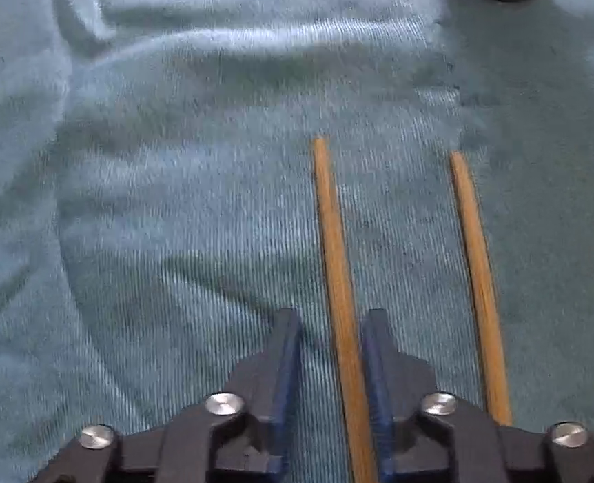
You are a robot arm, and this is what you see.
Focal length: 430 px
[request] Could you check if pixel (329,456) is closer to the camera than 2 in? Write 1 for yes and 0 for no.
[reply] 0
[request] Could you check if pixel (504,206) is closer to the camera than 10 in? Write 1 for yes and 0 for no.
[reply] 1
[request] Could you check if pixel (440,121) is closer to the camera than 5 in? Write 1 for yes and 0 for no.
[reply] 0
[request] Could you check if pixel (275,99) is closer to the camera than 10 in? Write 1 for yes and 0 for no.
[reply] 1
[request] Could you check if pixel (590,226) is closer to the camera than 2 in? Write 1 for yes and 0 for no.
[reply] 0
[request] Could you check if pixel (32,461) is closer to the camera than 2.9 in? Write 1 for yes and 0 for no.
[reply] 0
